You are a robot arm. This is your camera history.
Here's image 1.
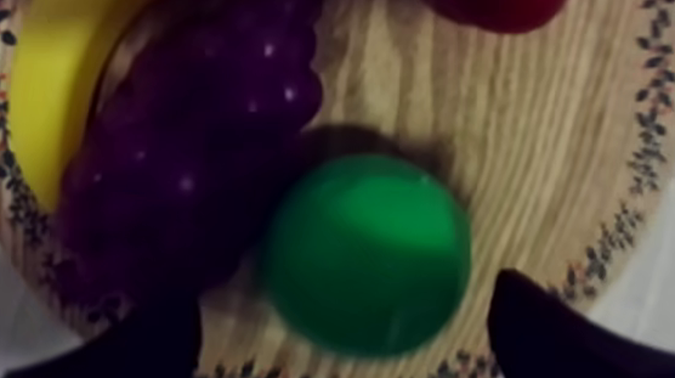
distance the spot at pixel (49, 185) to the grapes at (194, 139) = 7cm
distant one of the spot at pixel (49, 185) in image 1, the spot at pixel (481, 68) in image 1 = The spot at pixel (481, 68) in image 1
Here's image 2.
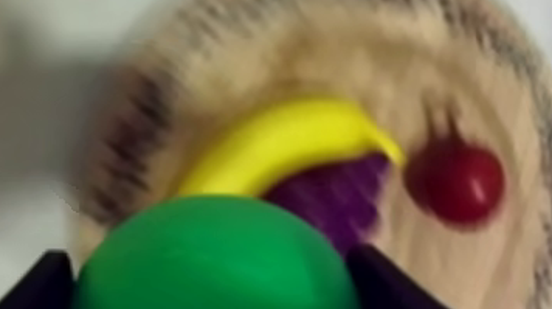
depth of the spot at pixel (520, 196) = 37cm
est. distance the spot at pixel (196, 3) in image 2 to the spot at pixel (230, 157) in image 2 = 8cm
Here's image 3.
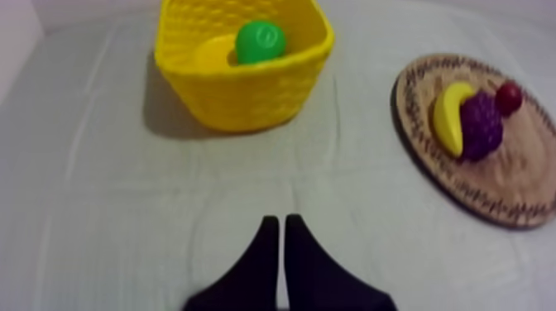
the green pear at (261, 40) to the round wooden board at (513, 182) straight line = 39cm
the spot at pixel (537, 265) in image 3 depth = 28cm
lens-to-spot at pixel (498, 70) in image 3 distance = 47cm
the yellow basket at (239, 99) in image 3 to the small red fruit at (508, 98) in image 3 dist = 40cm
